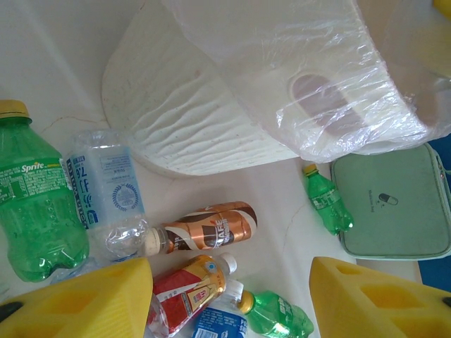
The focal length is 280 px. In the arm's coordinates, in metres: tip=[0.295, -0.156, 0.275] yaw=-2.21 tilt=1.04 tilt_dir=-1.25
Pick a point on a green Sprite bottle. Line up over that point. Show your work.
Green Sprite bottle: at (36, 204)
Where the gripper would land: (63, 269)
Offset right in the picture ≈ -0.030 m
Offset up in the picture ≈ 0.051 m
Picture right, in the arm's axes = (cos(yaw), sin(yaw)) = (cos(-2.21), sin(-2.21)) = (-0.597, -0.803)
Picture up, in the arm's axes = (-sin(yaw), cos(yaw)) = (0.803, -0.597)
Move = offset right × picture right + offset up × picture up = -0.030 × (-0.597, -0.803) + 0.051 × (0.803, -0.597) = (0.059, -0.006) m
Goal = tip + move = (0.295, -0.156) + (0.059, -0.006) = (0.354, -0.162) m
Length of the move = √(0.059² + (-0.006)²) = 0.059 m
Lined up before the move (within 0.02 m)? 0.059 ≥ 0.02, so no
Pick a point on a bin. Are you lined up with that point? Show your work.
Bin: at (211, 120)
Where the gripper would land: (63, 269)
Offset right in the picture ≈ 0.064 m
Offset up in the picture ≈ 0.119 m
Picture right, in the arm's axes = (cos(yaw), sin(yaw)) = (cos(-2.21), sin(-2.21)) = (-0.597, -0.803)
Picture up, in the arm's axes = (-sin(yaw), cos(yaw)) = (0.803, -0.597)
Move = offset right × picture right + offset up × picture up = 0.064 × (-0.597, -0.803) + 0.119 × (0.803, -0.597) = (0.057, -0.122) m
Goal = tip + move = (0.295, -0.156) + (0.057, -0.122) = (0.352, -0.278) m
Length of the move = √(0.057² + (-0.122)²) = 0.135 m
Lined up (within 0.02 m)? 0.135 ≥ 0.02, so no
